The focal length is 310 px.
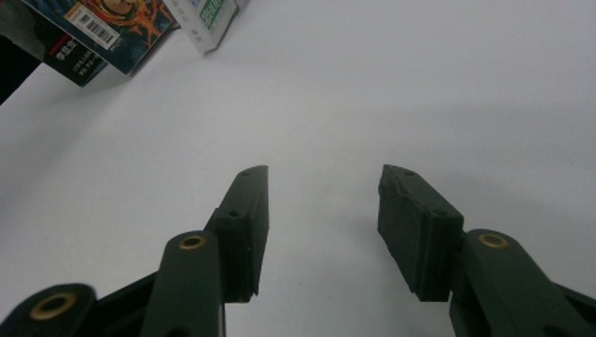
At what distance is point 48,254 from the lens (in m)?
0.207

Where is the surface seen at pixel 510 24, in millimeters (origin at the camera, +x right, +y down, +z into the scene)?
(109, -74, 156)

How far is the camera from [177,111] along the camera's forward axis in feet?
0.779

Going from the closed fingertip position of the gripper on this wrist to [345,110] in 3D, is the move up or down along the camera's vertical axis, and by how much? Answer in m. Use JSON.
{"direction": "up", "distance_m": 0.039}

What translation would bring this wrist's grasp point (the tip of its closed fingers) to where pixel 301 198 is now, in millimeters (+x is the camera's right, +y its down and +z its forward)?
(-7, 8, 38)

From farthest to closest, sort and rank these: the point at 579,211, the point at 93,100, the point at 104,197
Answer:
1. the point at 93,100
2. the point at 104,197
3. the point at 579,211

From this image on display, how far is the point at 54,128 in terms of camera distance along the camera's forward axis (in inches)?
12.54

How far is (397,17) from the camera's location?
194mm

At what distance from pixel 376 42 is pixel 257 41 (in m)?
0.102

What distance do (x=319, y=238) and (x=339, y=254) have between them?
1.2 centimetres

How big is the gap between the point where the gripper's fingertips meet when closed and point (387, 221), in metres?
0.028

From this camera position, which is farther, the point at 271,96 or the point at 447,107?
the point at 271,96

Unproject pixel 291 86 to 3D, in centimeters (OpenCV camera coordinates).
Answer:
(-0.4, -5.4, 19.9)

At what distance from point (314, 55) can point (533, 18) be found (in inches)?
4.73

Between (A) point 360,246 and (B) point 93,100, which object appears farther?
(B) point 93,100

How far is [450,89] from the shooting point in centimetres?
14.9

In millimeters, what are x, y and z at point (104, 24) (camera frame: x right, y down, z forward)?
(-176, -132, 276)

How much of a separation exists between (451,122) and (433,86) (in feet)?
0.084

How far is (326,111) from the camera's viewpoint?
174mm

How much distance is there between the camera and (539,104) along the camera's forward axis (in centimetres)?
12.8

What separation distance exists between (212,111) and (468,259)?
0.192 m

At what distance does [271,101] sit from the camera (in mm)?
198

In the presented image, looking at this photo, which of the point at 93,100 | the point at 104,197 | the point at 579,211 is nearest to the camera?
the point at 579,211

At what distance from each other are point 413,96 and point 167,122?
0.583 feet

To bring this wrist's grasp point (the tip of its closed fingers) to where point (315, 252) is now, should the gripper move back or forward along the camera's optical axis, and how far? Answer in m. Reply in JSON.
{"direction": "forward", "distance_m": 0.020}

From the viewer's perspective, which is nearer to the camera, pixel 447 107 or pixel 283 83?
pixel 447 107

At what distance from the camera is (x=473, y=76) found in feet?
0.486
